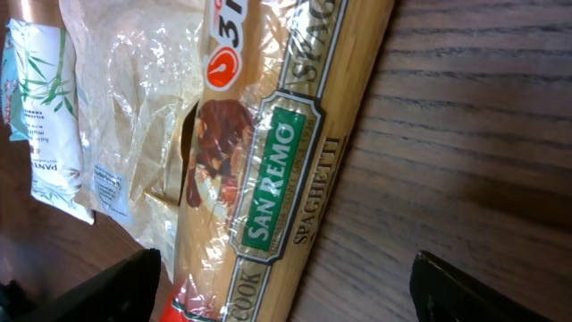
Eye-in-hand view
If I slice the image with a vertical cut through the gripper, which piece, left or right, would contain the teal packet at (x=14, y=112)?
left

If each half of the frame held a separate inventory, which half's inventory, right or left, would contain the teal packet at (x=14, y=112)?
left

After mirroring the image left-to-right, which would appear higher, the long packet at (x=42, y=40) or the teal packet at (x=14, y=112)?
the long packet

With the camera's rightward direction counted as positive, is the sideways correction the gripper needs to line up with the long packet at (x=42, y=40) positive or negative?
negative

